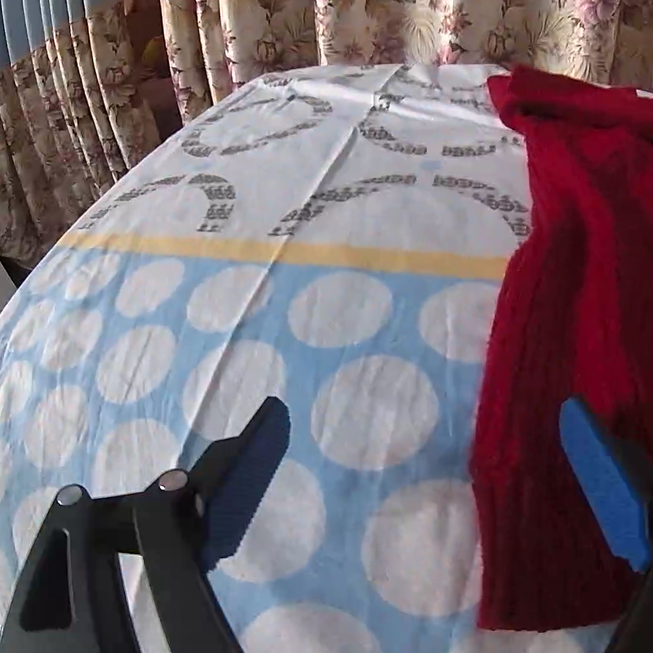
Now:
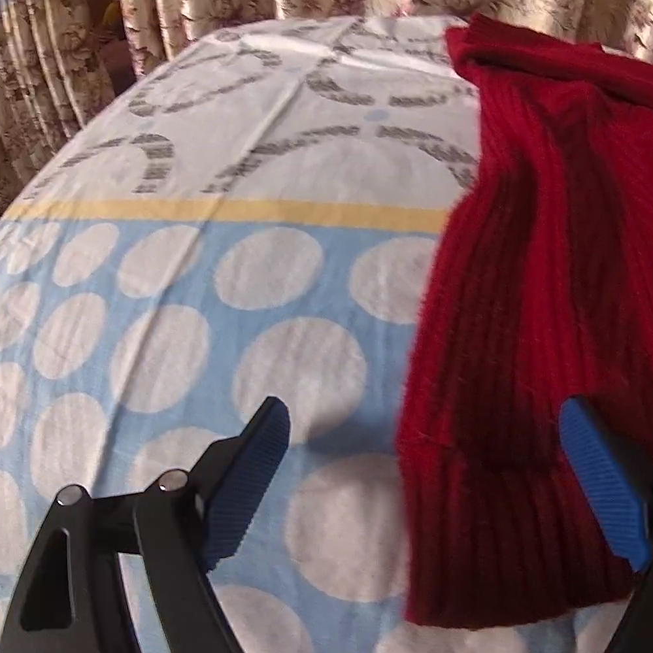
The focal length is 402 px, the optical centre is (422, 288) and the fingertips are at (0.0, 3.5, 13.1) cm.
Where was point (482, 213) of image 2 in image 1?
[536, 259]
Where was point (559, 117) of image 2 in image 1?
[601, 164]
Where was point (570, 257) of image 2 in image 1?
[617, 298]
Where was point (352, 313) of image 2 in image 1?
[423, 352]
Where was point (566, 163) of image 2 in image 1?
[609, 208]
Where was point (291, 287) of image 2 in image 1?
[364, 328]
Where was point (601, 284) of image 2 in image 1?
[645, 322]
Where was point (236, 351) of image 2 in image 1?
[313, 386]
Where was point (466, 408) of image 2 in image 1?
[531, 437]
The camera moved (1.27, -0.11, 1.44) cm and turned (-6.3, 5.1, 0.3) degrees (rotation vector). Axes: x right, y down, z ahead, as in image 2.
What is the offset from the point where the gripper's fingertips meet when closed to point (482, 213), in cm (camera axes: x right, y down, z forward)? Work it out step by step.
In image 1: (536, 259)
Lens distortion: too large to triangulate
Depth by eye ≈ 16.7 cm
Right of the camera = (x - centre x) × depth / focal length = (482 - 422) × 16.7 / 402 = 2.5 cm
Down from the camera = (y - centre y) × depth / focal length = (213 - 288) × 16.7 / 402 = -3.1 cm
From the fingertips = (right, down, depth) - fingertips = (2.5, -3.1, 16.7) - (0.0, 3.5, 13.1) = (2.5, -6.6, 3.6) cm
Between the fingers? no
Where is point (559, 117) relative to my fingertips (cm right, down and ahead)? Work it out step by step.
In image 1: (601, 164)
Lens distortion: too large to triangulate
Depth by eye ≈ 23.7 cm
Right of the camera ≈ 9.1 cm
Down from the camera ≈ -11.3 cm
From the fingertips = (right, down, depth) - fingertips = (9.1, -11.3, 23.7) - (0.0, 3.5, 13.1) = (9.1, -14.8, 10.6) cm
Between the fingers? no
